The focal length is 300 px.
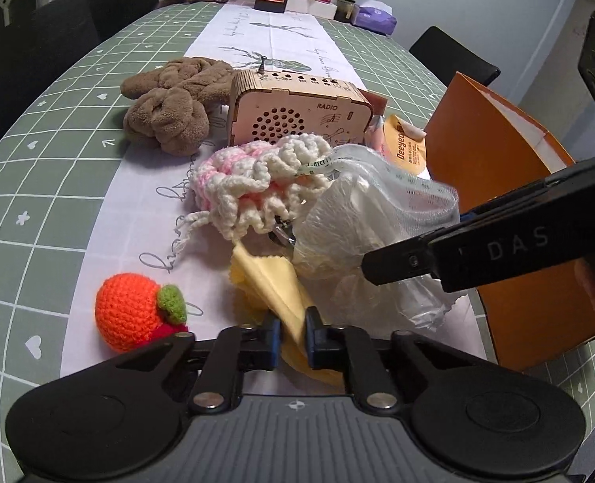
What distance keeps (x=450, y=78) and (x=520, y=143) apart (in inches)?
25.46

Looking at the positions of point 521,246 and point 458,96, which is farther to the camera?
point 458,96

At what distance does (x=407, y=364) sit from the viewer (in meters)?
0.075

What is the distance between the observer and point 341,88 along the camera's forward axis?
0.724ft

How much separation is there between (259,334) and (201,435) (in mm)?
63

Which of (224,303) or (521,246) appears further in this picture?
(224,303)

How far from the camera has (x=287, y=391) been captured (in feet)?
0.485

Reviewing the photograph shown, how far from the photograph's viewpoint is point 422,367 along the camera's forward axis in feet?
0.226

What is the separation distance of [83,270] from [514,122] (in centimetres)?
50.0

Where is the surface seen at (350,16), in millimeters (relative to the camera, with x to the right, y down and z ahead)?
(187, -794, 804)

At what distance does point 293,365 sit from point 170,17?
77.8 centimetres

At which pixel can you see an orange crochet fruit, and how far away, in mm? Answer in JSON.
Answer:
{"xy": [133, 308], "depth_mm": 116}

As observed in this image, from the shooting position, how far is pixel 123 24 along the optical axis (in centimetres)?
44.3

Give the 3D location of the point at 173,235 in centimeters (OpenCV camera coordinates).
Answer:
(-8.3, -0.4, 18.7)

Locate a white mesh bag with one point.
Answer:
(374, 218)

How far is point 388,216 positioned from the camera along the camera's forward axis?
0.132m

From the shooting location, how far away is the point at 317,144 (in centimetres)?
16.9

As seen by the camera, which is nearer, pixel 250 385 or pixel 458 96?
pixel 250 385

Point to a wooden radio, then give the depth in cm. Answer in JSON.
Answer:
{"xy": [299, 111], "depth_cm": 21.2}

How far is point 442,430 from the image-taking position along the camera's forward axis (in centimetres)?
4.6

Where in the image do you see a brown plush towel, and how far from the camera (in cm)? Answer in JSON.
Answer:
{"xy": [168, 103], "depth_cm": 19.4}

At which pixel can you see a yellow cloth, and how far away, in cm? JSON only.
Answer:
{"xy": [271, 285], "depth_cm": 13.7}
